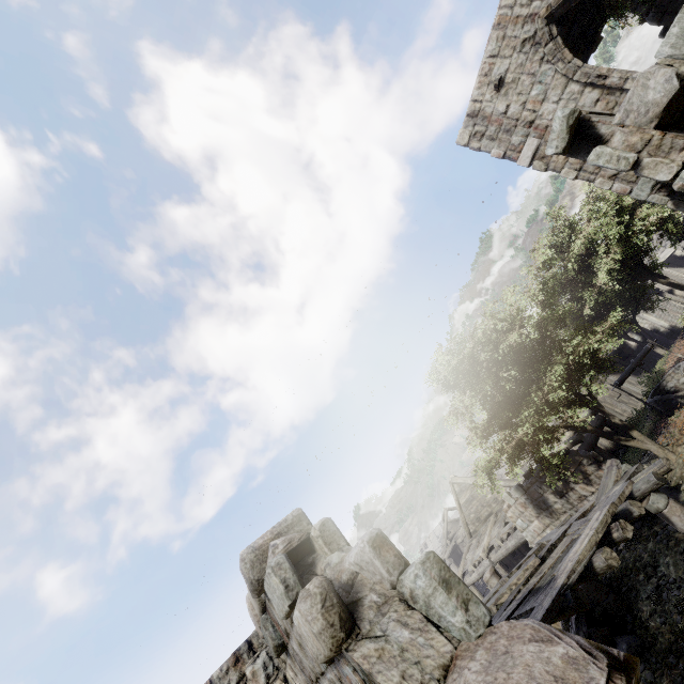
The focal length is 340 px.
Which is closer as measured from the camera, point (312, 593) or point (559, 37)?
point (312, 593)

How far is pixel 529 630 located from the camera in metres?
1.68

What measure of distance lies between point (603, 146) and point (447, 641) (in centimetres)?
512

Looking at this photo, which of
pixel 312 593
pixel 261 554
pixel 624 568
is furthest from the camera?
pixel 624 568

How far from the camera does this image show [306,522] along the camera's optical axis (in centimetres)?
379

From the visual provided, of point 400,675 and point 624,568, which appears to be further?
point 624,568

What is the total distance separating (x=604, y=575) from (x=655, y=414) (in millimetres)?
7800

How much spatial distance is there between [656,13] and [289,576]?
17.5 metres

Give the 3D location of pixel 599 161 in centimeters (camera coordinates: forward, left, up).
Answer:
(405, -304, 213)

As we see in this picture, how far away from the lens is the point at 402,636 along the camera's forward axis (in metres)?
2.09

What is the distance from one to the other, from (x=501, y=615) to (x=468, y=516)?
18509 millimetres

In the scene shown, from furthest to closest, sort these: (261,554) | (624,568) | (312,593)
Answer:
(624,568), (261,554), (312,593)

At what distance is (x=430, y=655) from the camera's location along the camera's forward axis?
1.93m

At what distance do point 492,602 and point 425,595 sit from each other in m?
7.18

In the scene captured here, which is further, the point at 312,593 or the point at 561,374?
the point at 561,374

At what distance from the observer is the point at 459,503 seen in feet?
75.2

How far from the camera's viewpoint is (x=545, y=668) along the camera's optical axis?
1470mm

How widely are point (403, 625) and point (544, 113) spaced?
1151cm

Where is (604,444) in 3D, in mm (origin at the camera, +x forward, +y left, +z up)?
(19641, -15068, -5861)

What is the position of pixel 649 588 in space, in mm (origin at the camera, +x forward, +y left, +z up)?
(8578, -7707, -6179)

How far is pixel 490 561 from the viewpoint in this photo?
18984 mm

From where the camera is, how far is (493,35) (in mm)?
9203

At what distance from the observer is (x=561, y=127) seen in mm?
4043
